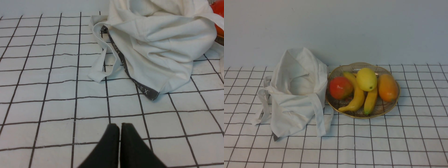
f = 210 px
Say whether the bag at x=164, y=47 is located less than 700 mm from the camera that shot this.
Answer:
Yes
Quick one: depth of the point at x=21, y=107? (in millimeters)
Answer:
The camera is 302 mm from the point at x=21, y=107.
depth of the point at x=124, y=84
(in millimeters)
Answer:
Estimated at 334 mm.
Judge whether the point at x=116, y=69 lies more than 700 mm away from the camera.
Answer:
No
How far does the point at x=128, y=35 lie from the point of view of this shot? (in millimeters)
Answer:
That's 373 mm.
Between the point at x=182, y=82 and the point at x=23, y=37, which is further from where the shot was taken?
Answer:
the point at x=23, y=37
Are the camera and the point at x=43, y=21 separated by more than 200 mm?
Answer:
Yes
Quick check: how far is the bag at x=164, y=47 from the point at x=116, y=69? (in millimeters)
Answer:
Roughly 86 mm in a straight line.
